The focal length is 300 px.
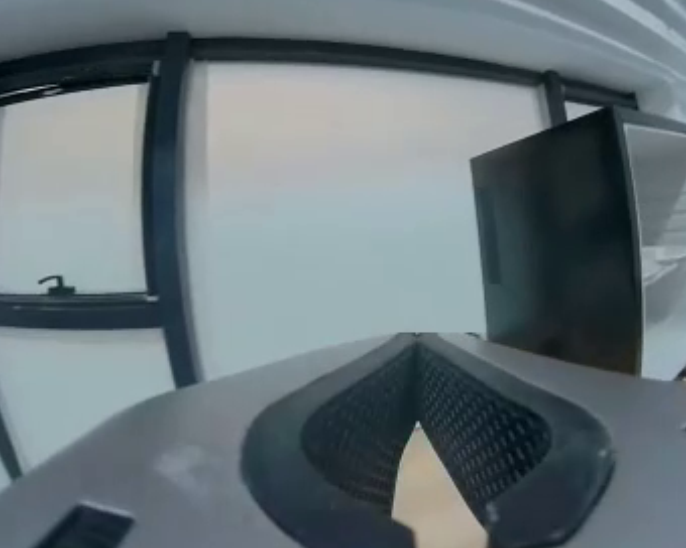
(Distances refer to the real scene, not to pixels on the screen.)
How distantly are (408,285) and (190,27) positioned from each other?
1.168 m

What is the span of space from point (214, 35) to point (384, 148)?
728 millimetres

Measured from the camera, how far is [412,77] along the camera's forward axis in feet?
3.279

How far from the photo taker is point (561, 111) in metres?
1.096

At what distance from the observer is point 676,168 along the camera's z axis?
1.249ft

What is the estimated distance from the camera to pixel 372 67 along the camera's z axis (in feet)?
3.184

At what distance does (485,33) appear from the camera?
31.55 inches

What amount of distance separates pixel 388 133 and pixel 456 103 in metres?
0.349

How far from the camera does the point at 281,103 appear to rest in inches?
37.42

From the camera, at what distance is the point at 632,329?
0.293 metres

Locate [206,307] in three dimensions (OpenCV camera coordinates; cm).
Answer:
(-44.1, 11.9, 101.2)

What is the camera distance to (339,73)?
95.8cm

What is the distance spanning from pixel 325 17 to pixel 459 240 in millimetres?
940

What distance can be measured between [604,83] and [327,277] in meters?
1.828

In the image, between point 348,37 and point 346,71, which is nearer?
point 348,37

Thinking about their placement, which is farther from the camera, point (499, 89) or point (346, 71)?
point (499, 89)

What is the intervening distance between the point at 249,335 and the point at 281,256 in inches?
11.02

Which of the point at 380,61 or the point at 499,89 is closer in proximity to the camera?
the point at 380,61

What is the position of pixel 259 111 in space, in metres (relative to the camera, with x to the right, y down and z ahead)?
(-0.307, -0.534, 0.945)

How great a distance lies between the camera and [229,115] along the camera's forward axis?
935 mm

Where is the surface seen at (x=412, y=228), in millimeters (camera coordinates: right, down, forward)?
(249, -159, 1075)
